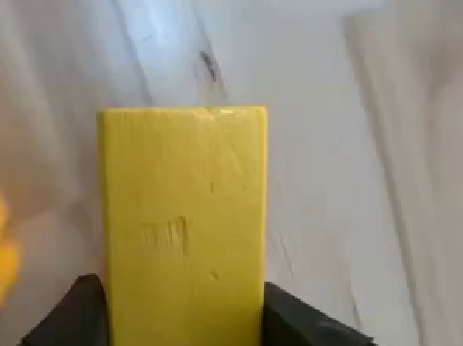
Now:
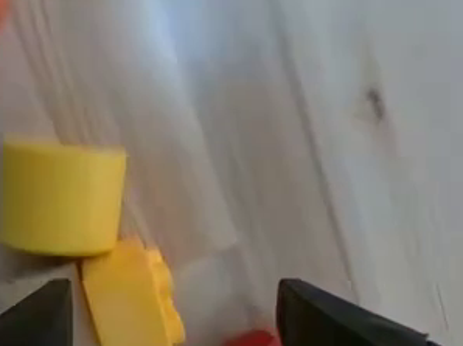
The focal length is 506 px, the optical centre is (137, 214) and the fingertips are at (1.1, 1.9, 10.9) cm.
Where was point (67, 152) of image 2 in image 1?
out of view
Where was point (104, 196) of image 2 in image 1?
out of view
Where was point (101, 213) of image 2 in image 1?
out of view
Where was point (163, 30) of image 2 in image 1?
out of view
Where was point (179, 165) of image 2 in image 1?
[22, 123]
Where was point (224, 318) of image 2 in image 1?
[66, 264]
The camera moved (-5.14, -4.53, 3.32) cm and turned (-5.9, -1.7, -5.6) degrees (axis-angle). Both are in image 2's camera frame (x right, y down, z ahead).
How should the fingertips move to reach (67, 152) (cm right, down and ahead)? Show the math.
Same point in image 1: out of view, so can't triangulate
Depth by eye ≈ 13.1 cm
Right of the camera = (x − centre x) × depth ÷ focal length = (67 − 137) × 13.1 ÷ 506 = -1.8 cm
Down from the camera = (y − centre y) × depth ÷ focal length = (152 − 214) × 13.1 ÷ 506 = -1.6 cm
Offset = (right, down, depth) − fingertips = (-1.8, -1.6, 13.1) − (1.1, 1.9, 10.9) = (-2.9, -3.5, 2.2) cm
Is that point where the fingertips would close? no
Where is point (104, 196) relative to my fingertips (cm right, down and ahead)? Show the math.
Same point in image 1: out of view, so can't triangulate
Depth by eye ≈ 13.7 cm
Right of the camera = (x − centre x) × depth ÷ focal length = (104 − 137) × 13.7 ÷ 506 = -0.9 cm
Down from the camera = (y − centre y) × depth ÷ focal length = (196 − 214) × 13.7 ÷ 506 = -0.5 cm
Offset = (right, down, depth) − fingertips = (-0.9, -0.5, 13.7) − (1.1, 1.9, 10.9) = (-2.0, -2.4, 2.8) cm
Is that point where the fingertips would close? no
